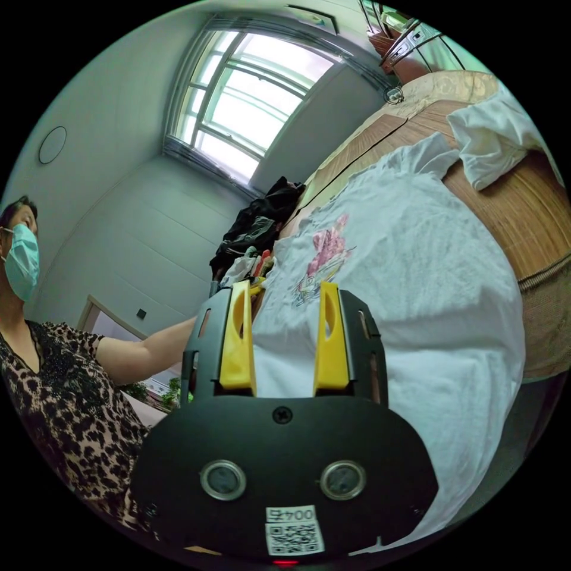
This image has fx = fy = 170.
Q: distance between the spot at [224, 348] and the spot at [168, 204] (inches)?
Close to 123.9 inches.

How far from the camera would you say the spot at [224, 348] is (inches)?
2.8 inches or so.

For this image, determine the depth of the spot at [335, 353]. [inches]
It's roughly 2.8 inches from the lens.

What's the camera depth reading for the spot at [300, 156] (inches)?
Looks like 75.1 inches.

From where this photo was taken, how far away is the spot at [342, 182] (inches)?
Roughly 22.9 inches from the viewpoint.

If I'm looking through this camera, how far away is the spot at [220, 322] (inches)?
The camera is 3.3 inches from the spot at [220, 322].

